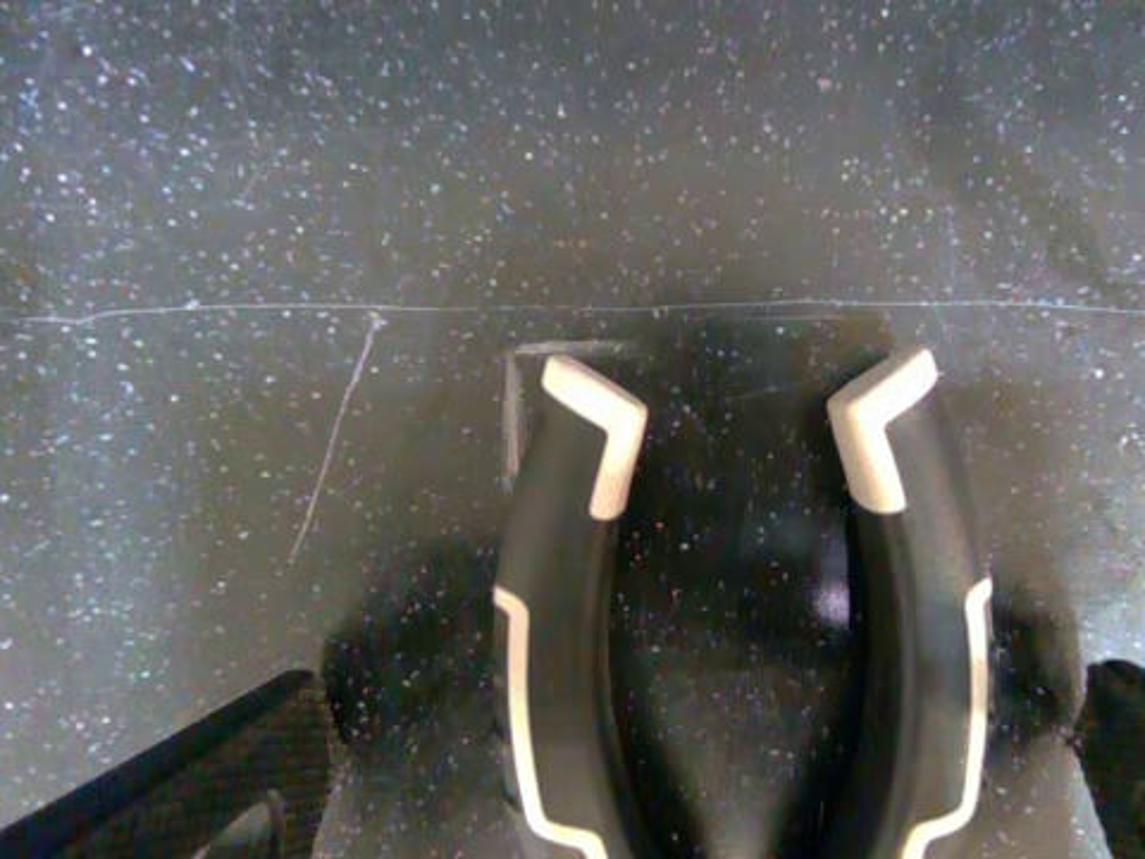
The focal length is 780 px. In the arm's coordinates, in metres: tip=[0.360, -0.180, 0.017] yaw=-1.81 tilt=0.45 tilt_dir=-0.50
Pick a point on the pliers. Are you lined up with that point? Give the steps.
Pliers: at (905, 807)
Going straight down, the gripper lands at: (690, 709)
Error right in the picture: about 0.023 m
Error up in the picture: about -0.005 m
Picture right, in the arm's axes = (cos(yaw), sin(yaw)) = (cos(-1.81), sin(-1.81)) = (-0.237, -0.972)
Picture up, in the arm's axes = (-sin(yaw), cos(yaw)) = (0.972, -0.237)
Move = error right * picture right + error up * picture up = 0.023 * (-0.237, -0.972) + (-0.005) * (0.972, -0.237) = (-0.010, -0.021) m
Goal = tip + move = (0.360, -0.180) + (-0.010, -0.021) = (0.350, -0.201) m
Length of the move = sqrt((-0.010)^2 + (-0.021)^2) = 0.023 m
Lined up (within 0.02 m)? 0.023 >= 0.02, so no
